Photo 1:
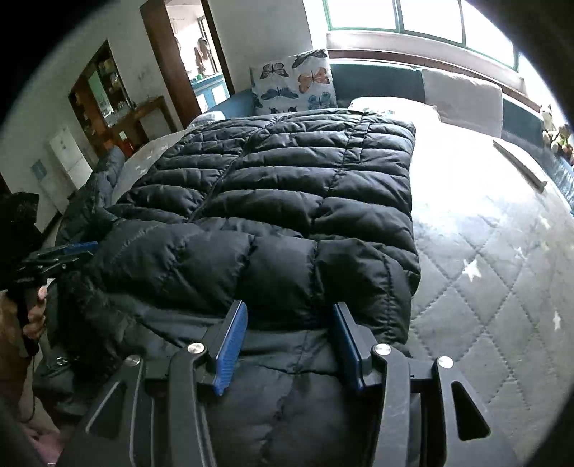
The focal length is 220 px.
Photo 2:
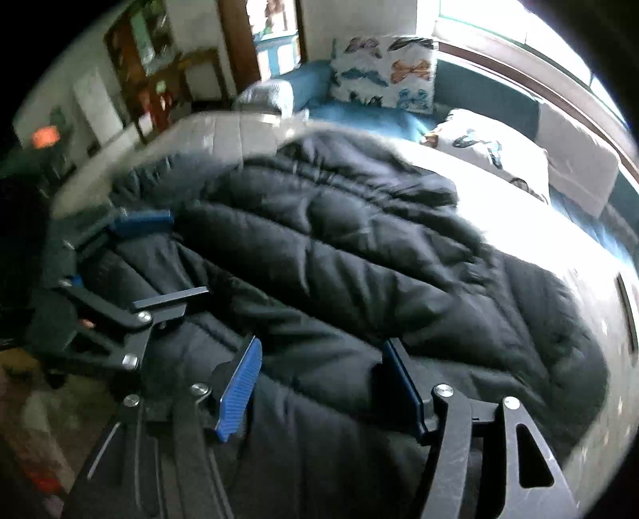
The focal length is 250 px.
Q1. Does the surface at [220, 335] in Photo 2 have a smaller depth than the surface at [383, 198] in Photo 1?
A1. yes

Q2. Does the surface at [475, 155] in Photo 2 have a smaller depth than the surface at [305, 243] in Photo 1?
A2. no

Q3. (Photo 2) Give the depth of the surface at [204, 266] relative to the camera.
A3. 5.9 inches

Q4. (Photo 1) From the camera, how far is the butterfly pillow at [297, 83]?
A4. 42.0 inches

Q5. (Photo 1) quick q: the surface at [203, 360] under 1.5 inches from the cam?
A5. no

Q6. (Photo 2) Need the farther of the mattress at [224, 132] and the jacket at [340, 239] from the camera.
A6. the mattress

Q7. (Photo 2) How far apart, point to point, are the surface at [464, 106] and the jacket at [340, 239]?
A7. 50.0 inches

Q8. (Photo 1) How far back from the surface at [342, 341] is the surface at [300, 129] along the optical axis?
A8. 7.1 inches

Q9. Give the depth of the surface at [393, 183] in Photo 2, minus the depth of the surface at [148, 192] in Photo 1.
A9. -2.9 inches

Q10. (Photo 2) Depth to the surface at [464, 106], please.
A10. 32.9 inches

